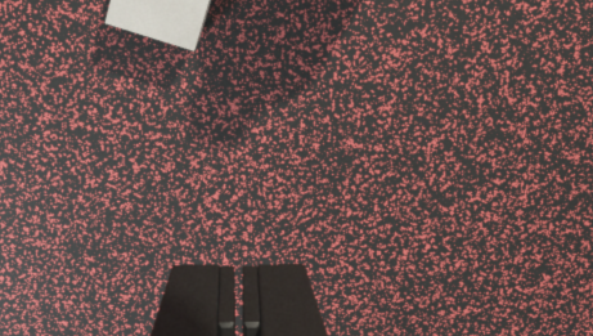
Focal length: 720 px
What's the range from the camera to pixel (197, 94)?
362 mm

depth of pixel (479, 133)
378 mm

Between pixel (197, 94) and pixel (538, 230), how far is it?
197 mm

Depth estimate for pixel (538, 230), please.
399 mm

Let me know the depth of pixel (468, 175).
386 mm

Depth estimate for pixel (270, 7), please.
349 mm

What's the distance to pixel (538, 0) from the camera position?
356 mm

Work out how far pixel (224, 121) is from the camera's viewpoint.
368 mm

